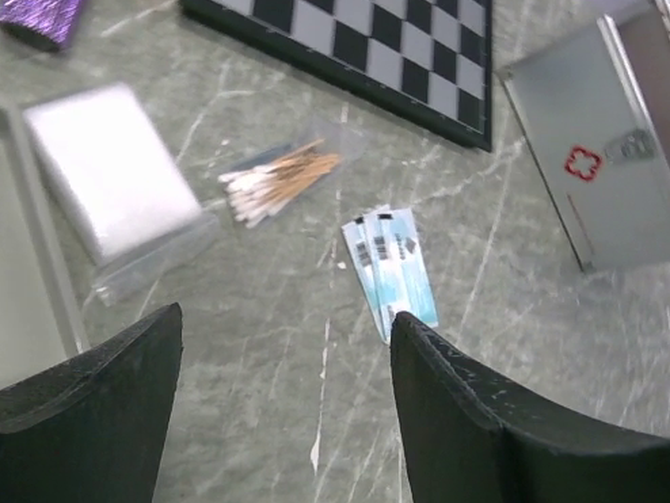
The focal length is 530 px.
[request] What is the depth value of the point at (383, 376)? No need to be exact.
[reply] 42 centimeters, roughly.
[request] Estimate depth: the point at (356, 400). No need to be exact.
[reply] About 40 centimeters.
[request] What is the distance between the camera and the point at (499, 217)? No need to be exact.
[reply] The camera is 54 centimeters from the point at (499, 217).
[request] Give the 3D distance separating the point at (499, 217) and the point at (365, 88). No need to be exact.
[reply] The distance is about 20 centimeters.
